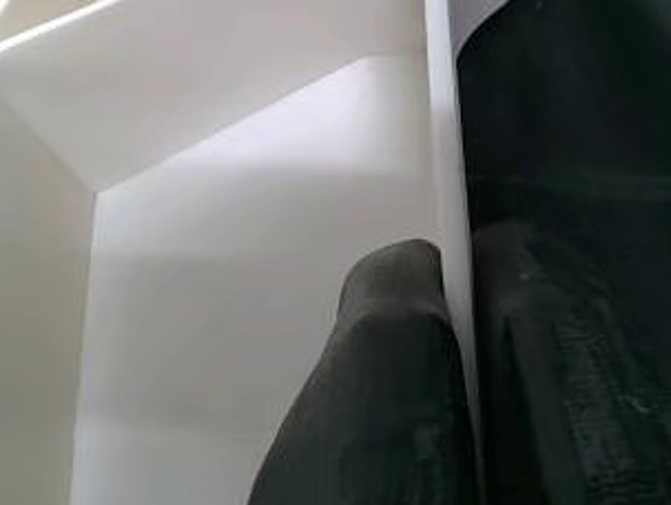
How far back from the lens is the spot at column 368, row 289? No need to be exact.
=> 8 centimetres.
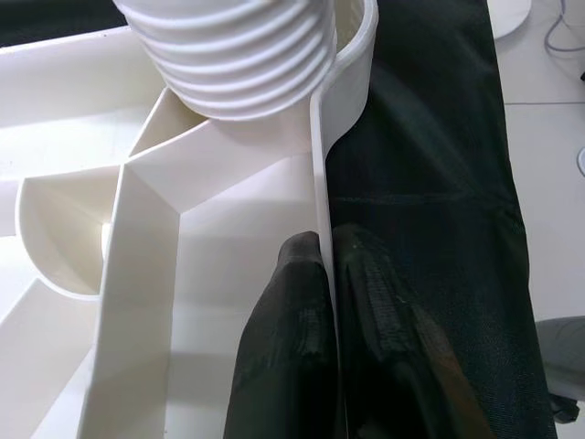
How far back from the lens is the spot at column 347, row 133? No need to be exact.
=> 15 centimetres.
